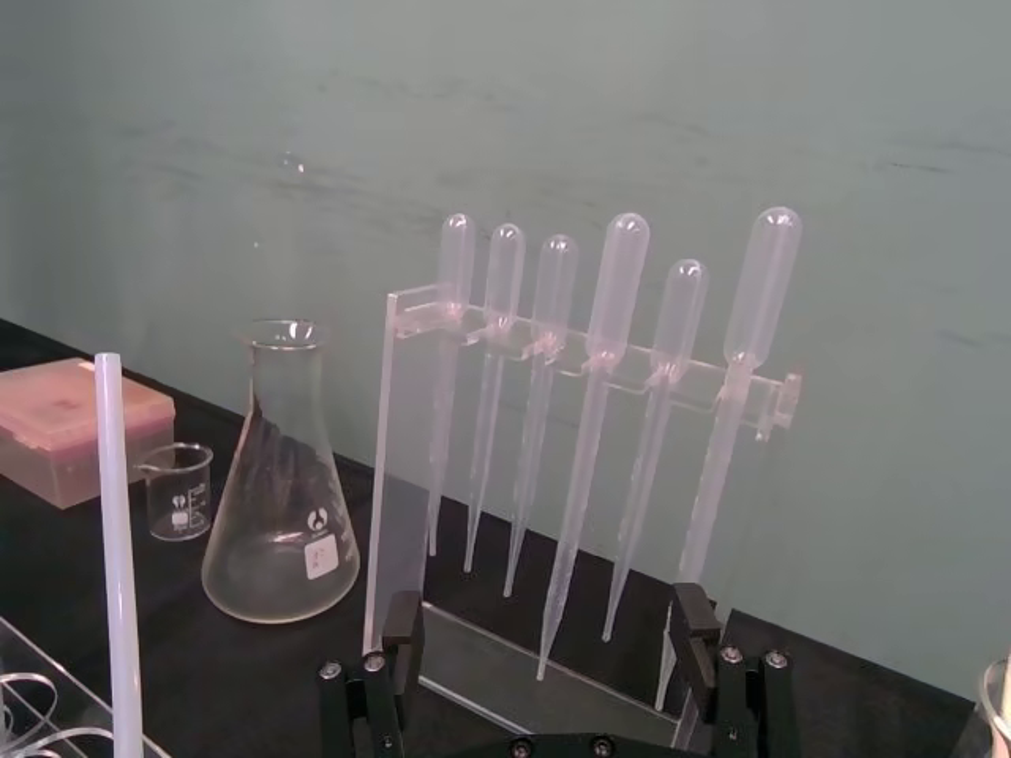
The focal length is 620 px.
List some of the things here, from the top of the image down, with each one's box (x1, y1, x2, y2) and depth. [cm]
1. plastic transfer pipette: [657, 207, 802, 701], 19.3 cm
2. plastic transfer pipette: [537, 213, 649, 679], 20.4 cm
3. plastic transfer pipette: [428, 213, 474, 556], 24.3 cm
4. plastic transfer pipette: [464, 224, 526, 572], 23.2 cm
5. plastic transfer pipette: [504, 235, 578, 597], 21.9 cm
6. plastic transfer pipette: [602, 259, 708, 641], 20.2 cm
7. clear acrylic pipette rack: [363, 284, 801, 744], 31.3 cm
8. glass beaker: [202, 321, 360, 624], 31.7 cm
9. pink plastic box: [0, 358, 175, 508], 39.6 cm
10. white plastic rod: [678, 362, 752, 583], 21.4 cm
11. small glass beaker: [137, 442, 213, 542], 36.6 cm

